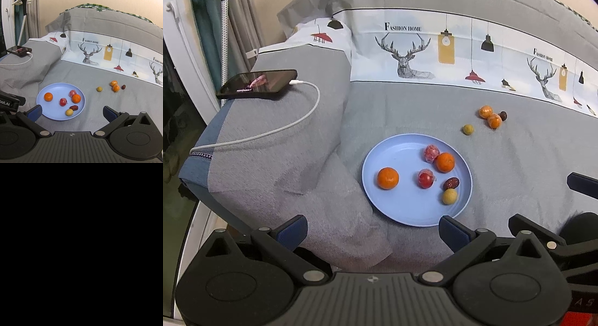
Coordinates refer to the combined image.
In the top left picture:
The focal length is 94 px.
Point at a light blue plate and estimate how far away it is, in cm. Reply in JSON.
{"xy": [53, 115], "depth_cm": 33.2}
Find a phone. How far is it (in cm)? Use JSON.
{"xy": [19, 50], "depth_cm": 39.7}
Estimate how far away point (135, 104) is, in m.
0.382
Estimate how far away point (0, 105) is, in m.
0.101
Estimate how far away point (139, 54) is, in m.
0.571
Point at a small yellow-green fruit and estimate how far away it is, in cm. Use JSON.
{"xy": [99, 89], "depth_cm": 44.5}
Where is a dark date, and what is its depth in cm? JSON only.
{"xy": [123, 86], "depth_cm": 46.1}
